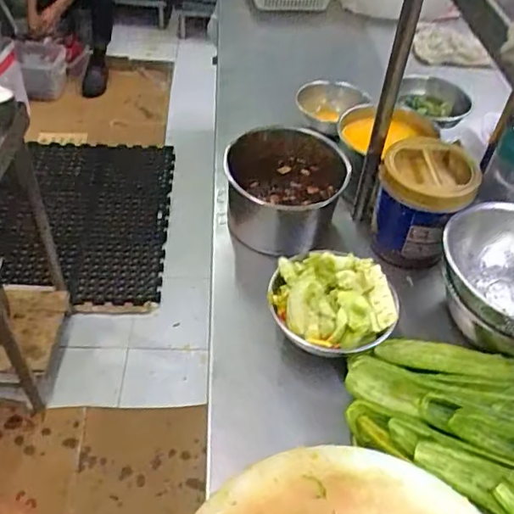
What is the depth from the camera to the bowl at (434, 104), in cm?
113.6
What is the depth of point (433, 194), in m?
0.794
